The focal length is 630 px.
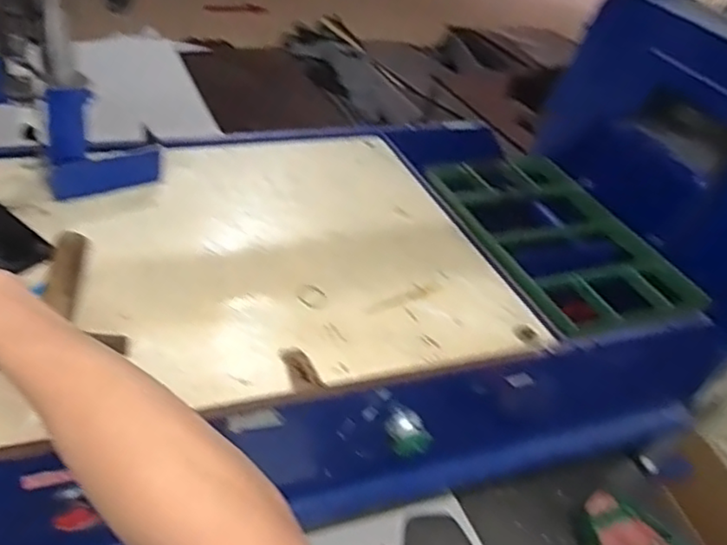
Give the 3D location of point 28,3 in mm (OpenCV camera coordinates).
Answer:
(-342, -276, 597)

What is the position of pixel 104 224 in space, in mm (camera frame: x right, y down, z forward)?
(-294, -55, 672)

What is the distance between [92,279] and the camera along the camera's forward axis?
0.593 metres

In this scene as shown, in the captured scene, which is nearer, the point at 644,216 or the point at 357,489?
the point at 357,489

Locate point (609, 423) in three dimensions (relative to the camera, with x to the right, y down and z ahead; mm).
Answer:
(306, 195, 870)

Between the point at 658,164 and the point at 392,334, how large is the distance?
48.8 centimetres

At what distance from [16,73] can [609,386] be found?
0.762 m

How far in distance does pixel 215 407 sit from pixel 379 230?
0.340 metres

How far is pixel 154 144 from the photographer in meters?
0.736

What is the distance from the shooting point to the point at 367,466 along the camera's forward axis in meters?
0.683

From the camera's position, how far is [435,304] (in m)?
0.698

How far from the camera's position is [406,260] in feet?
2.446

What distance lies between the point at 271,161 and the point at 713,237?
1.859 ft

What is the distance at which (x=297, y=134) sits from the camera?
90.8 cm

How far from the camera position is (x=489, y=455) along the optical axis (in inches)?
30.96

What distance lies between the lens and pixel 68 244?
60.2cm

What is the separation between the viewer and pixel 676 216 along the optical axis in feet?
3.024

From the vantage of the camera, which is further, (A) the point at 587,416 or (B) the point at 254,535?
(A) the point at 587,416

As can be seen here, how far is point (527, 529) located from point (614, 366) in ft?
0.829

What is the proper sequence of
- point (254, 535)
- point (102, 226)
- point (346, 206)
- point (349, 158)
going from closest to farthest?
1. point (254, 535)
2. point (102, 226)
3. point (346, 206)
4. point (349, 158)

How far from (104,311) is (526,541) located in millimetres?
602

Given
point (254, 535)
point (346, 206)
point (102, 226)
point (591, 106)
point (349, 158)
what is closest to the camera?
point (254, 535)

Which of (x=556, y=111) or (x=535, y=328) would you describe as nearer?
(x=535, y=328)
